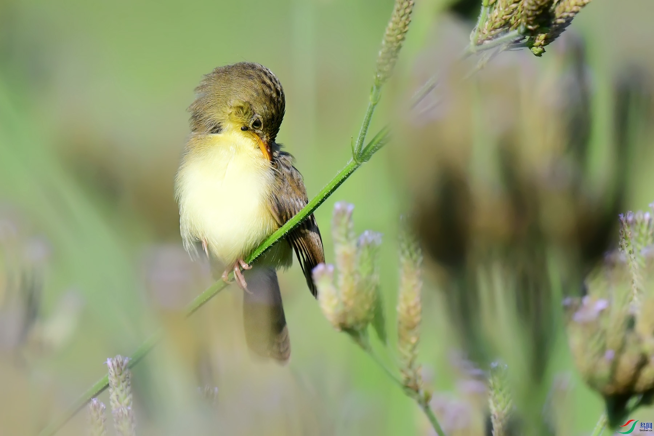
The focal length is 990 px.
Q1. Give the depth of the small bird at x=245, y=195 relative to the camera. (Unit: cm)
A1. About 31 cm.

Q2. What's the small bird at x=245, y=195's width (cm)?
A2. About 4 cm.

